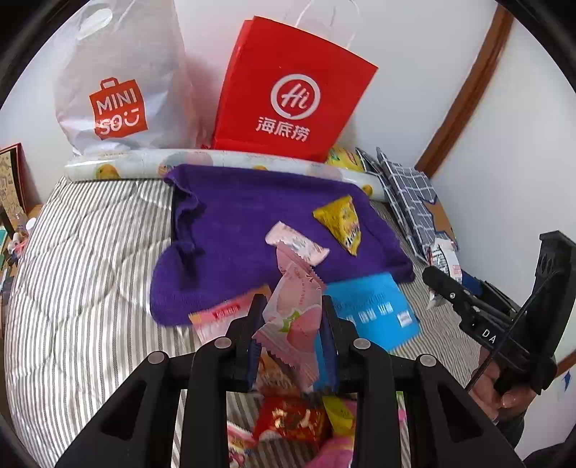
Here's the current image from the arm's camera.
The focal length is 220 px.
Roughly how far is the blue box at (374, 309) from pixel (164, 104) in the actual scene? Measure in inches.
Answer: 14.3 in
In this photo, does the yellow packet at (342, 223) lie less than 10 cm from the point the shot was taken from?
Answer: No
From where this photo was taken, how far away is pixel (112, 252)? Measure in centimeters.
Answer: 19.2 cm
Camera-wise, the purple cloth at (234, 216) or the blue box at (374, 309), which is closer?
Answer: The blue box
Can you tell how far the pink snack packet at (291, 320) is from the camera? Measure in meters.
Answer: 0.107 m
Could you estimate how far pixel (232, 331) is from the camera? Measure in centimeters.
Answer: 8.6 cm
